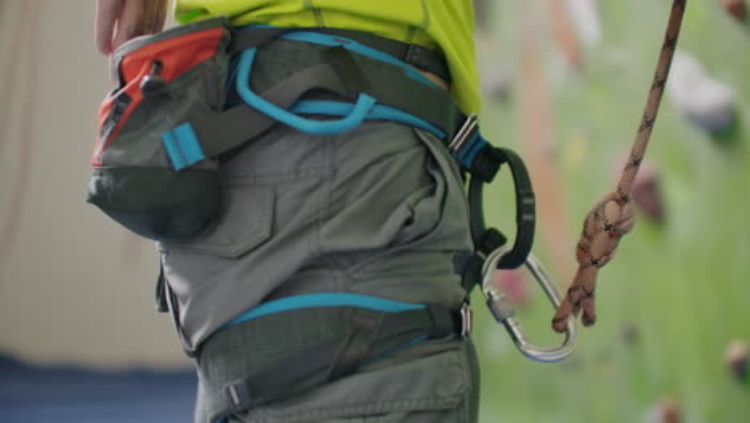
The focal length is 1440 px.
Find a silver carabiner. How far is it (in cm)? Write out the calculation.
Location: (510, 311)
Endpoints: (489, 255), (560, 359)
Size in the image = sqrt((560 - 489)**2 + (359 - 255)**2) = 126 px
Actual size ~ 11.4 cm
Distance from the camera = focal length * actual size / size in the image = 1440 * 11.4 / 126 = 130.3 cm
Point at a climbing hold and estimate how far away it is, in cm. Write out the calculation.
Location: (701, 96)
Endpoints: (673, 63), (728, 128)
Size in the image = sqrt((728 - 673)**2 + (128 - 63)**2) = 85 px
Actual size ~ 13.5 cm
Distance from the camera = focal length * actual size / size in the image = 1440 * 13.5 / 85 = 228.7 cm
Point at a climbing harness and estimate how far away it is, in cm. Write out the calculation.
Location: (242, 104)
Endpoints: (112, 95), (531, 215)
Size in the image = sqrt((531 - 112)**2 + (215 - 95)**2) = 436 px
Actual size ~ 35.6 cm
Distance from the camera = focal length * actual size / size in the image = 1440 * 35.6 / 436 = 117.6 cm
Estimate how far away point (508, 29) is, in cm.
295.9
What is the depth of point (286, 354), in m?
1.16
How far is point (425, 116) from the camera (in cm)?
122.3
